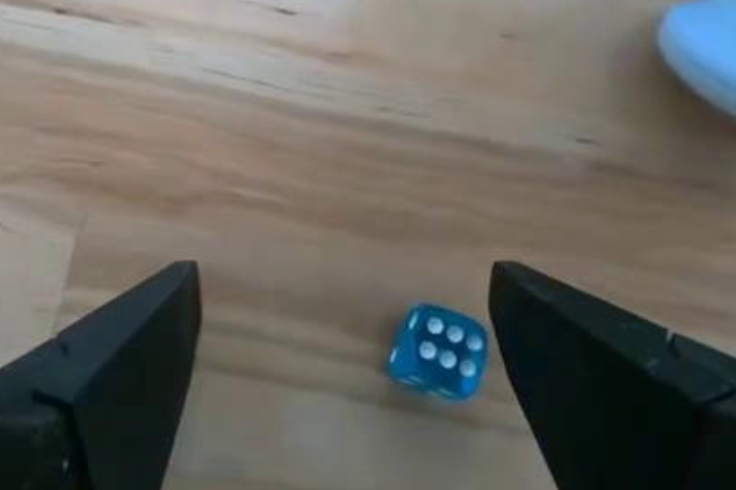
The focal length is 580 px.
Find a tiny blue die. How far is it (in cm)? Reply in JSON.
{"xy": [438, 350], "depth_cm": 10.8}
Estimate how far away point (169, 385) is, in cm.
8.7
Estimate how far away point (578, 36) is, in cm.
15.0
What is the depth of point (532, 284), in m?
0.092
